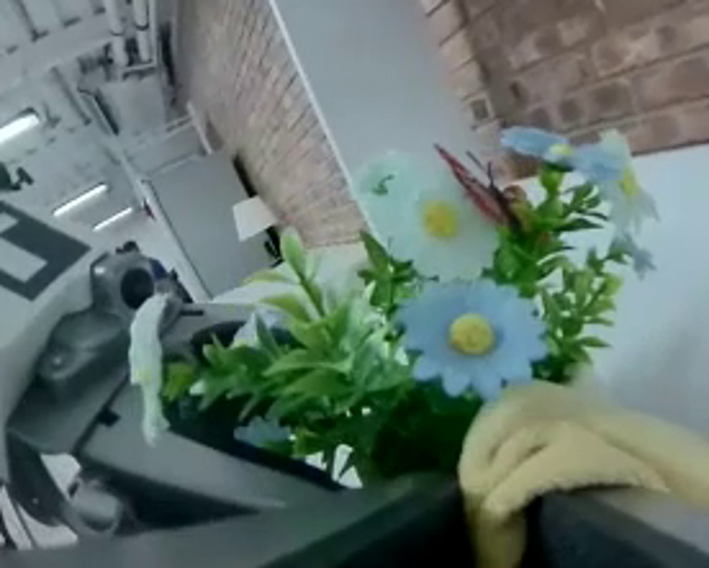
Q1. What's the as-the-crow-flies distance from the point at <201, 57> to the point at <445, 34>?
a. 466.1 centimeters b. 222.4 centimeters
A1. b

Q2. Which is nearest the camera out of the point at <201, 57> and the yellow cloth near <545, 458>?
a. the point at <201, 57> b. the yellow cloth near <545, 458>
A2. b

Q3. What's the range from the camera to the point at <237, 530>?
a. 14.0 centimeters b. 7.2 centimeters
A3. b

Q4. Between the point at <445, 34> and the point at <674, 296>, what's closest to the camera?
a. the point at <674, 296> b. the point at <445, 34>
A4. a

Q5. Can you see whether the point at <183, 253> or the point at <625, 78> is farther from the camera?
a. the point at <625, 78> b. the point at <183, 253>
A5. b

